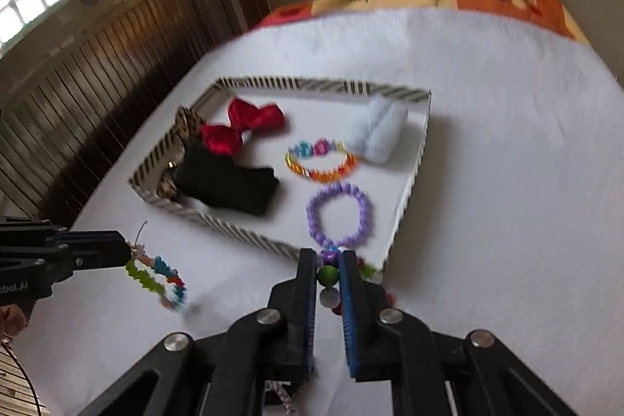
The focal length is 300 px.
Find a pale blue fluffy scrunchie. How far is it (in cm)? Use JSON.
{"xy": [375, 136], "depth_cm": 28.9}
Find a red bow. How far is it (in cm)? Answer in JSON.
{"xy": [221, 140], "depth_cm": 34.2}
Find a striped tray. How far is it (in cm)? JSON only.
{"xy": [221, 91], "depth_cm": 44.9}
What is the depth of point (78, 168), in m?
0.428
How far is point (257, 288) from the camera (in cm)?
24.8
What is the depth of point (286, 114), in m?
0.394
